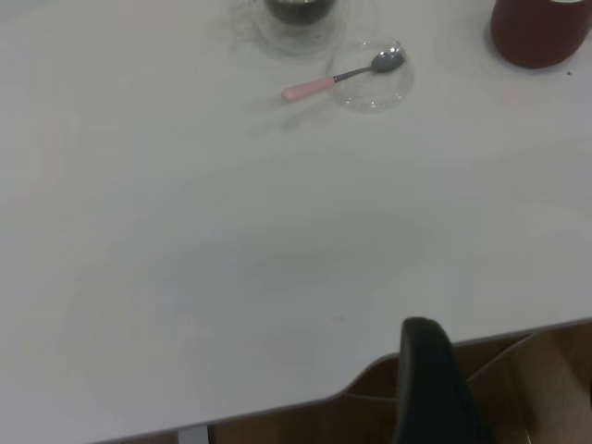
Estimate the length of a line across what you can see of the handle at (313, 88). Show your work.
Physical size ≈ 5.4 cm
Edges: (282, 97), (334, 82)
Size in pixels = √((334 - 282)² + (97 - 82)²) = 54 px
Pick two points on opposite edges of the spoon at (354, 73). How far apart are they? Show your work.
Physical size ≈ 13.0 cm
Edges: (285, 101), (403, 55)
Size in pixels = √((403 - 285)² + (101 - 55)²) = 127 px
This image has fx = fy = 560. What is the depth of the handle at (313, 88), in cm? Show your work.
Depth = focal length · physical size / size in pixels = 560 · 5.4 / 54 = 56.0 cm
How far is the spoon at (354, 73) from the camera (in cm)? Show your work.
Depth = focal length · physical size / size in pixels = 560 · 13.0 / 127 = 57.3 cm
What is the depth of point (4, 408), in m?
0.461
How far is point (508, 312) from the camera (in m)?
0.477
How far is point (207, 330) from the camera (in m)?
0.481
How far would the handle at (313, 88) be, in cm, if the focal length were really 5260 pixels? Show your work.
Depth = focal length · physical size / size in pixels = 5260 · 5.4 / 54 = 526.0 cm
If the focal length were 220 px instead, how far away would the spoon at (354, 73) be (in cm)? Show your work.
Depth = focal length · physical size / size in pixels = 220 · 13.0 / 127 = 22.5 cm
